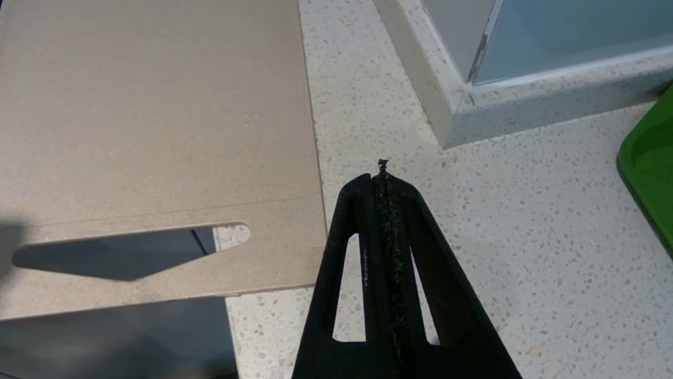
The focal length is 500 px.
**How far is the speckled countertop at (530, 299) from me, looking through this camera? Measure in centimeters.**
29.7 cm

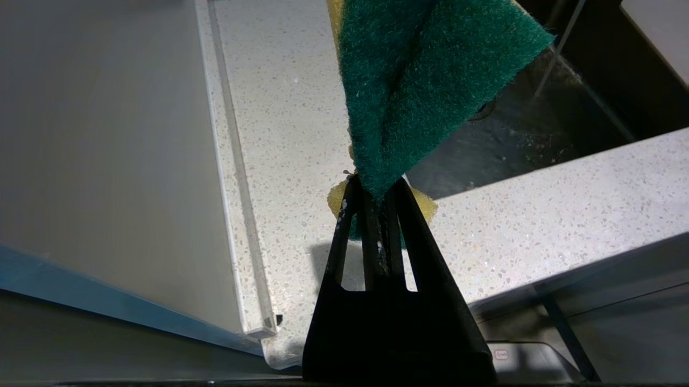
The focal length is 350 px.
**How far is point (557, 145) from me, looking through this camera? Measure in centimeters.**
61.4 cm

